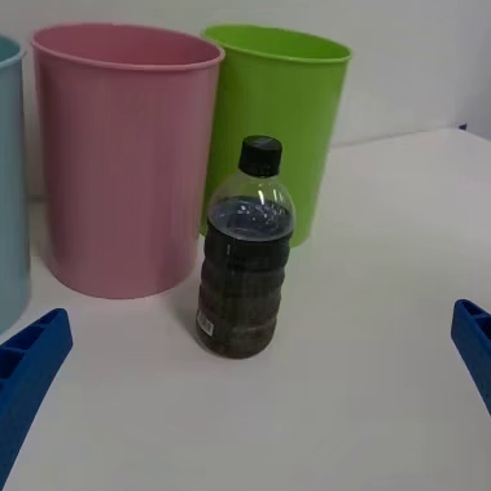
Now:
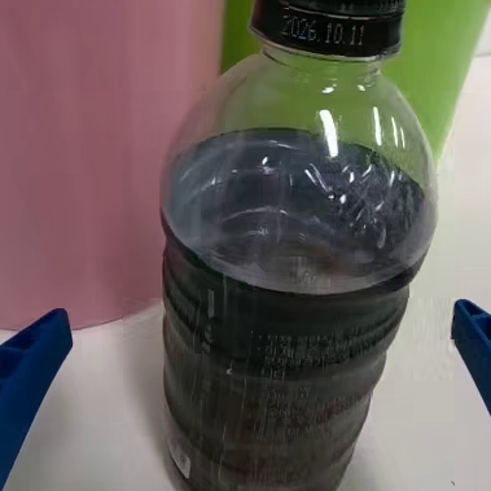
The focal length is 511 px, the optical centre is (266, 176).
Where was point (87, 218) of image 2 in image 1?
[155, 238]
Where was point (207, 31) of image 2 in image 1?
[205, 156]
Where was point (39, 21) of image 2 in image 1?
[152, 160]
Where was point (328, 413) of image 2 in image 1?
[264, 291]
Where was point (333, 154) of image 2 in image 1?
[262, 203]
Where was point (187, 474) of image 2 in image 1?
[211, 333]
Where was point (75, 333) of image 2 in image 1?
[140, 299]
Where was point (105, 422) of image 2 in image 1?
[166, 330]
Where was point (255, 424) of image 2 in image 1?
[240, 295]
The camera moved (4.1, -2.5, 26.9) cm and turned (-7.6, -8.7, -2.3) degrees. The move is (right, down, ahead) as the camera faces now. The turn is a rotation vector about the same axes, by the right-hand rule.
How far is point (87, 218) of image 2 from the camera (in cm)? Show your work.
Same point in image 1: (155, 238)
Lens distortion: small
Corrected for the turn = (155, 238) rotated by (7.6, 8.7, 2.3) degrees = (234, 166)
Parallax in x = 234 − 87 = 147 px
Pixels from centre = 234 − 266 = -32 px
Depth = (focal length × move right − pixels from centre × move ahead) ÷ parallax = (511 × 4.1 − (-32) × 26.9) ÷ 147 = (2095.1 − (-860.8)) ÷ 147 = 2955.9 ÷ 147 = 20.1 cm
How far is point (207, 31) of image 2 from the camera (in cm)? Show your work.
Same point in image 1: (205, 156)
Lens distortion: small
Corrected for the turn = (205, 156) rotated by (7.6, 8.7, 2.3) degrees = (285, 87)
Parallax in x = 285 − 207 = 78 px
Pixels from centre = 285 − 266 = 19 px
Depth = (focal length × move right − pixels from centre × move ahead) ÷ parallax = (511 × 4.1 − 19 × 26.9) ÷ 78 = (2095.1 − 511.1) ÷ 78 = 1584 ÷ 78 = 20.3 cm
